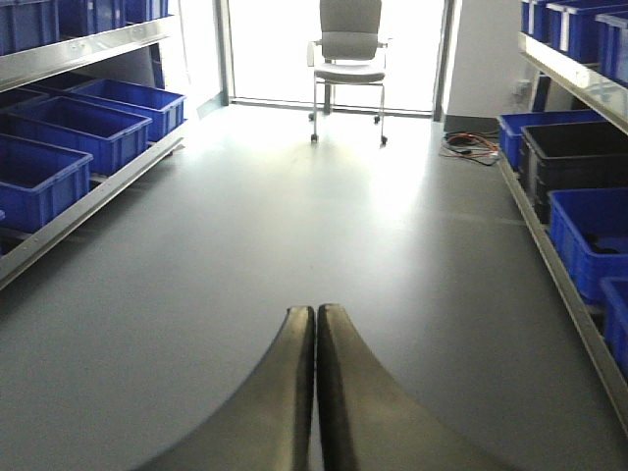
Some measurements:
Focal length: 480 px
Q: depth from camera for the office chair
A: approximately 10.8 feet
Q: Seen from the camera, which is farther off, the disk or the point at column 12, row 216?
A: I'd need a view that shows the disk, and this one doesn't.
